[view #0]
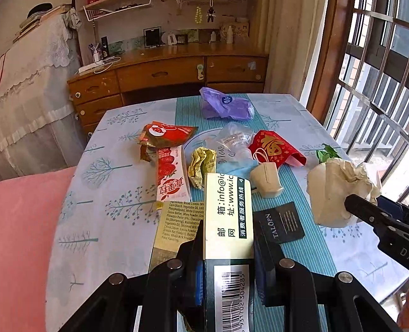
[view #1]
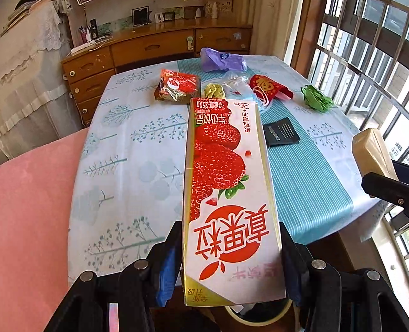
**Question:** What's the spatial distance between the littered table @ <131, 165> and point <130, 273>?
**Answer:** It's about 28.8 centimeters.

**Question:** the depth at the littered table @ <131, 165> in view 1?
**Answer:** About 33.5 centimeters.

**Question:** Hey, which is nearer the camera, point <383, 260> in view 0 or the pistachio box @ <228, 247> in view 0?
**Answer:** Closer: the pistachio box @ <228, 247> in view 0

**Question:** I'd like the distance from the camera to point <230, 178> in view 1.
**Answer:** Its depth is about 10.3 centimeters.

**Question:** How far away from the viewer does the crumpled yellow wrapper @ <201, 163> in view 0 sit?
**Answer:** It's about 33.7 centimeters away.

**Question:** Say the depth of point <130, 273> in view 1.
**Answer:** 6.9 centimeters or so.

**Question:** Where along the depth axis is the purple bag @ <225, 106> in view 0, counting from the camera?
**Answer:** Approximately 47.3 centimeters.

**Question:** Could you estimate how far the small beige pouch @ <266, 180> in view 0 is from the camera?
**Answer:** It's 31.3 centimeters away.

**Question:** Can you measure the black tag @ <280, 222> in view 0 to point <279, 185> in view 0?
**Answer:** Somewhere around 6.1 centimeters.

